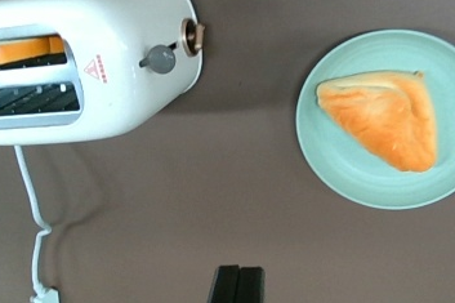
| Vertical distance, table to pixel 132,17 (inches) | 5.3 |
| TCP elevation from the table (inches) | 15.4 |
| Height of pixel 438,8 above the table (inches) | 0.0 |
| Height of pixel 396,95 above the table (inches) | 1.4 |
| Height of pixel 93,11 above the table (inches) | 6.1 |
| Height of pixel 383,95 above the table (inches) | 1.4 |
